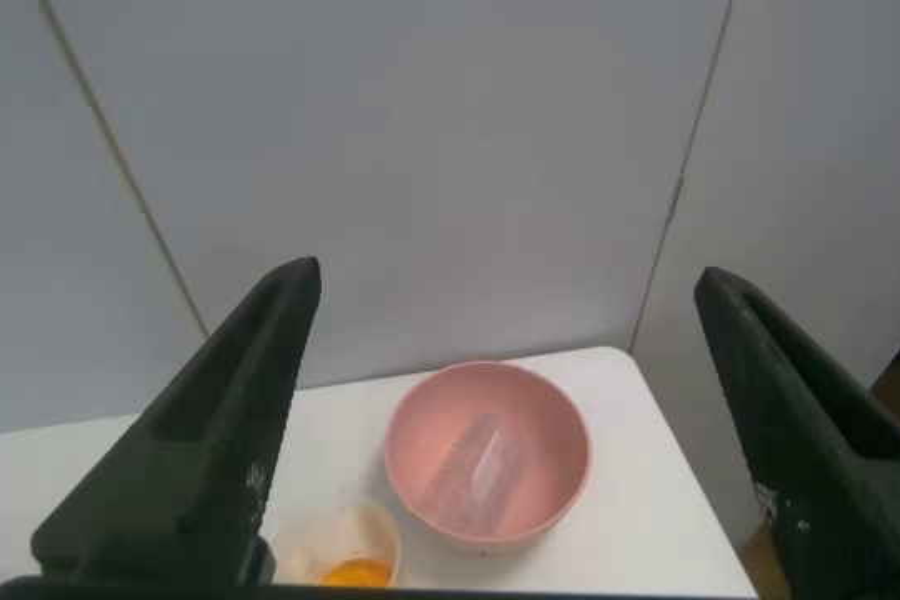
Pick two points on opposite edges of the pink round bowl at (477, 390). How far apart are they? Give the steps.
Actual span: about 13.9 cm
Edges: (420, 519), (554, 385)
Span in the image = sqrt((554 - 420)^2 + (519 - 385)^2) = 190 px
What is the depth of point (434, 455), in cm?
42.5
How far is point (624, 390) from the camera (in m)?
0.50
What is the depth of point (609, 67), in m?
0.36
